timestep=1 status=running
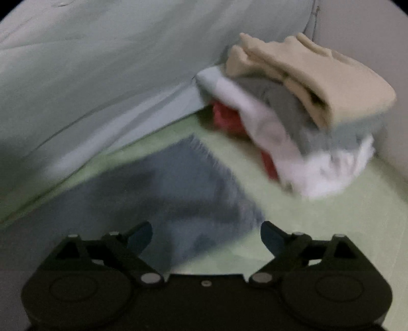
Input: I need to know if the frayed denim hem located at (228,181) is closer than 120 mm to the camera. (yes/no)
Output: no
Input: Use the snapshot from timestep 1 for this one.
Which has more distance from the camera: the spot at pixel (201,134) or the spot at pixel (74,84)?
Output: the spot at pixel (201,134)
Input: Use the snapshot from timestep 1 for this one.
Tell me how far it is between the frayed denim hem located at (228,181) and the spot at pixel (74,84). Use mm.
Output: about 267 mm
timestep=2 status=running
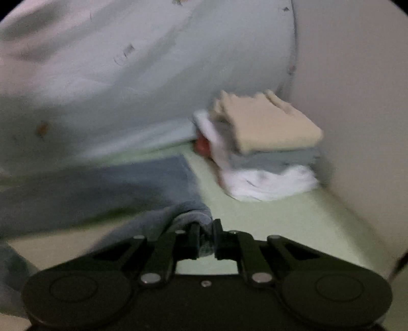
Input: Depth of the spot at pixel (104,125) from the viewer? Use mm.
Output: about 434 mm
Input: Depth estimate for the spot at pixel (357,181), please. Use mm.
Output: about 381 mm
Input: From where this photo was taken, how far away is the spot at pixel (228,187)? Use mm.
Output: about 421 mm
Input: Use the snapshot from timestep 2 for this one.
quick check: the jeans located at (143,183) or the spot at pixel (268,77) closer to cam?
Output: the jeans located at (143,183)
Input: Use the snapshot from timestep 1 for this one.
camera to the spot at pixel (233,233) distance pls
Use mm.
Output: about 213 mm
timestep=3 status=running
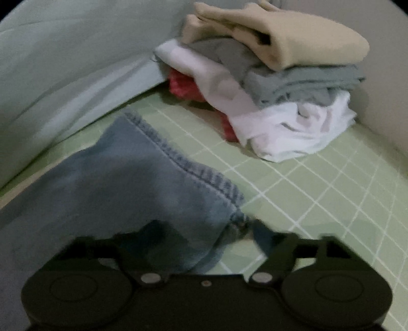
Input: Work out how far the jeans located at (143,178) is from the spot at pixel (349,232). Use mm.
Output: about 224 mm
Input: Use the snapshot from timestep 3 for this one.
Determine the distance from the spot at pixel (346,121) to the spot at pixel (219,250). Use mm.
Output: about 298 mm
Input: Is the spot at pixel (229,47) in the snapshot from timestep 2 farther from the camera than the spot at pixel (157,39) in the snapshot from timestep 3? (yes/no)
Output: yes
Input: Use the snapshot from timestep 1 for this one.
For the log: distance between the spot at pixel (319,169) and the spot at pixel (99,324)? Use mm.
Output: about 266 mm
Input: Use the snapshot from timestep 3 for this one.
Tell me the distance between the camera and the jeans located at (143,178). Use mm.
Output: about 198 mm
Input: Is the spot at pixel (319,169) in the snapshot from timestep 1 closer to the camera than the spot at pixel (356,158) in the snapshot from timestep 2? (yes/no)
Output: yes
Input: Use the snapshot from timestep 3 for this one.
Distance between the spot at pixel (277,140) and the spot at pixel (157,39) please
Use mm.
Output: about 288 mm
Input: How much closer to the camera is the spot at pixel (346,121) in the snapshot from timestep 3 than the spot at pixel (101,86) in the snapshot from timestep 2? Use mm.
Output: 101 mm
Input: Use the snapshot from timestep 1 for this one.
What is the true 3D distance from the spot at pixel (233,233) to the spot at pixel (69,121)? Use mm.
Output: about 286 mm
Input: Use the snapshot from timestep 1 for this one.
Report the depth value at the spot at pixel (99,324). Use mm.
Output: about 31 mm
